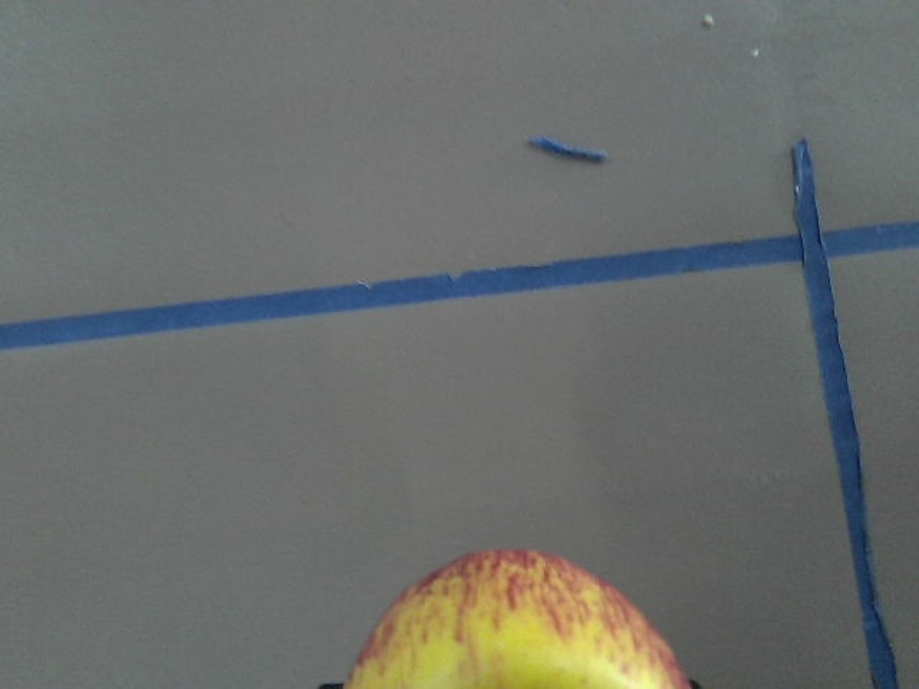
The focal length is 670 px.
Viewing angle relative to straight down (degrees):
6 degrees
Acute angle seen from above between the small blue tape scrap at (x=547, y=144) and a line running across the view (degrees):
17 degrees
